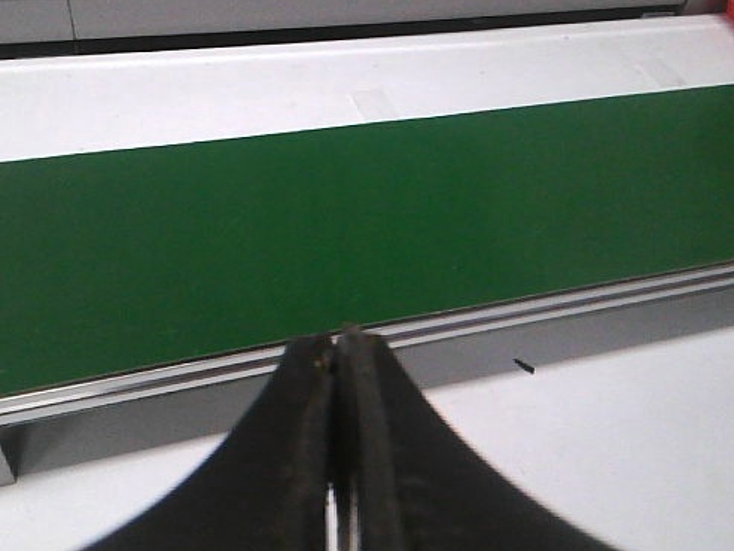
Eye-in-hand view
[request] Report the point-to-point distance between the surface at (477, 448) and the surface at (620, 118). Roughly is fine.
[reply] 239 millimetres
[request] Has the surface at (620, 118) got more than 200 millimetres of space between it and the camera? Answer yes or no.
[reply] yes
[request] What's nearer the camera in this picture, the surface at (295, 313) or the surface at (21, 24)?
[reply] the surface at (295, 313)
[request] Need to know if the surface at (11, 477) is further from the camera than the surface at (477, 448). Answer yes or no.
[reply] no
